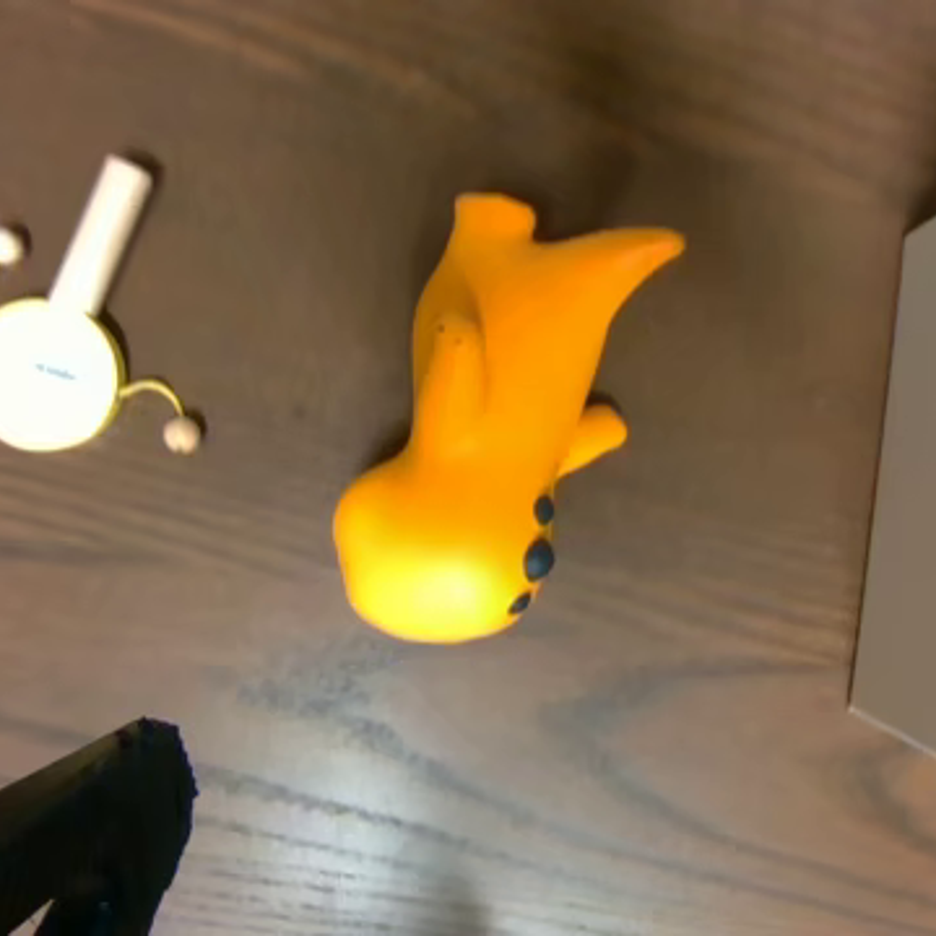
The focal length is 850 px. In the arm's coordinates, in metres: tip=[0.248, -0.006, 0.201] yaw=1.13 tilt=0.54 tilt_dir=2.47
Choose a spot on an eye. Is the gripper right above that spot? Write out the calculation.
Eye: pixel (536, 557)
Where the gripper would land: (499, 615)
Error right in the image ≈ 0.011 m
Error up in the image ≈ 0.017 m
Image right, in the arm's axes = (cos(yaw), sin(yaw)) = (cos(1.13), sin(1.13)) = (0.427, 0.904)
Image up, in the arm's axes = (-sin(yaw), cos(yaw)) = (-0.904, 0.427)
Move = error right × image right + error up × image up = 0.011 × (0.427, 0.904) + 0.017 × (-0.904, 0.427) = (-0.011, 0.017) m
New position = tip + move = (0.248, -0.006) + (-0.011, 0.017) = (0.237, 0.011) m
Length of the move = √((-0.011)² + 0.017²) = 0.02025 m
Lined up (within 0.02 m)? 0.02025 ≥ 0.02, so no
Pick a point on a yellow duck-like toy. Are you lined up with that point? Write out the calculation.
Yellow duck-like toy: pixel (445, 516)
Where the gripper would land: (499, 615)
Error right in the image ≈ -0.016 m
Error up in the image ≈ 0.029 m
Image right, in the arm's axes = (cos(yaw), sin(yaw)) = (cos(1.13), sin(1.13)) = (0.427, 0.904)
Image up, in the arm's axes = (-sin(yaw), cos(yaw)) = (-0.904, 0.427)
Move = error right × image right + error up × image up = -0.016 × (0.427, 0.904) + 0.029 × (-0.904, 0.427) = (-0.033, -0.002) m
New position = tip + move = (0.248, -0.006) + (-0.033, -0.002) = (0.215, -0.008) m
Length of the move = √((-0.033)² + (-0.002)²) = 0.033 m
Lined up (within 0.02 m)? 0.033 ≥ 0.02, so no
